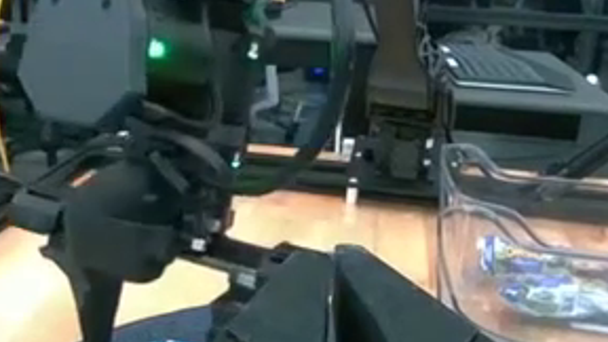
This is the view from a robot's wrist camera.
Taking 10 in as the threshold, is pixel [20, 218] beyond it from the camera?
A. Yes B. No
A
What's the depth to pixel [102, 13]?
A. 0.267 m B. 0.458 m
A
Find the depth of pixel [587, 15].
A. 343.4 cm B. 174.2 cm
A
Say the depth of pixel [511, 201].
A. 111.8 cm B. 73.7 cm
B
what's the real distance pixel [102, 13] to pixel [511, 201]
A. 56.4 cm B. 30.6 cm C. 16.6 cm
A
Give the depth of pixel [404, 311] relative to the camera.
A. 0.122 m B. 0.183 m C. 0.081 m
C
